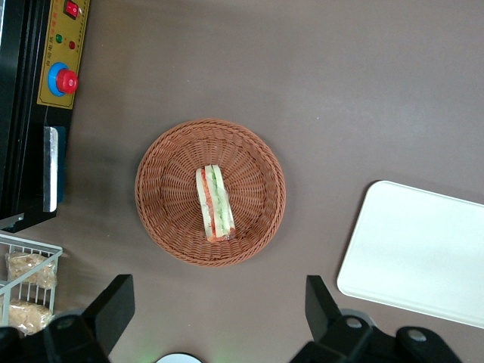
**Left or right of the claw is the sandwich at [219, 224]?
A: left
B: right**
A

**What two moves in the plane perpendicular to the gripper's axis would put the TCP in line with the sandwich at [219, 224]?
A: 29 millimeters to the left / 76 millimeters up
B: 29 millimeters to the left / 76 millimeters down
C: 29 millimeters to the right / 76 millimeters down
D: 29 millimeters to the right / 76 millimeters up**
B

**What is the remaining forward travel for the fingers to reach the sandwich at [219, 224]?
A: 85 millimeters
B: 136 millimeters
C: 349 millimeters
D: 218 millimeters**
C

